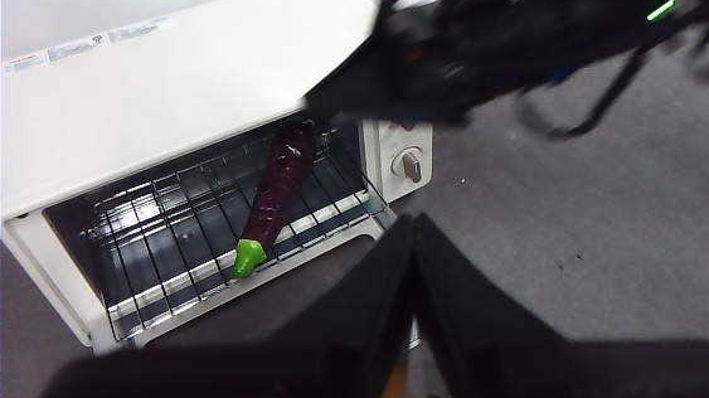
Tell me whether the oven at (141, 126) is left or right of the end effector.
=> left
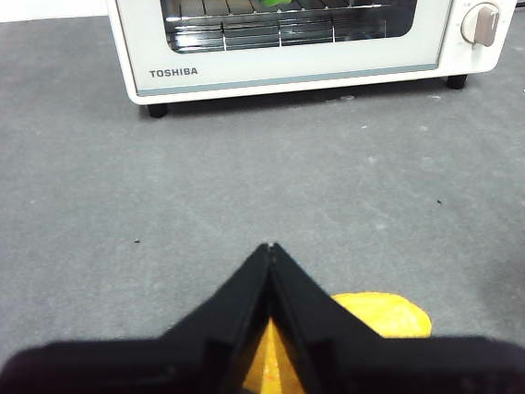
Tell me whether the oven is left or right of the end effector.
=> right
